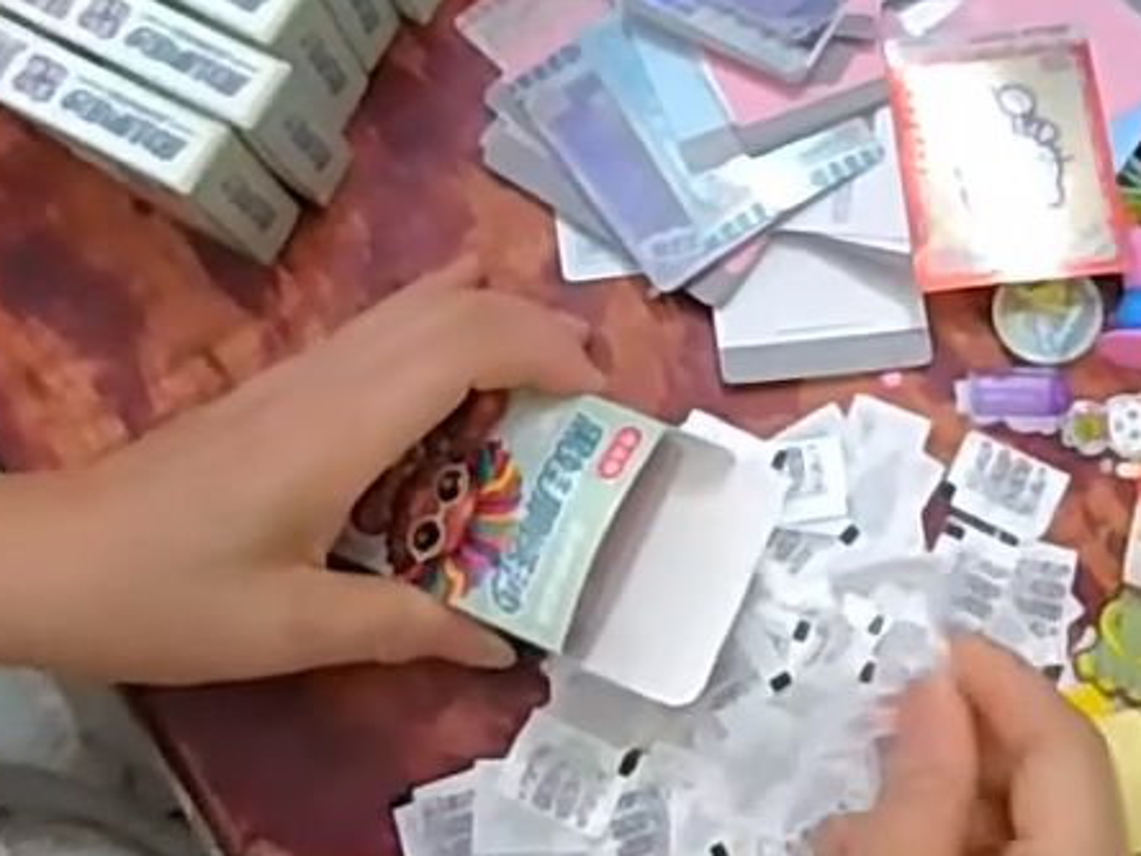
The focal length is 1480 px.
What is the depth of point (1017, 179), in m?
0.443
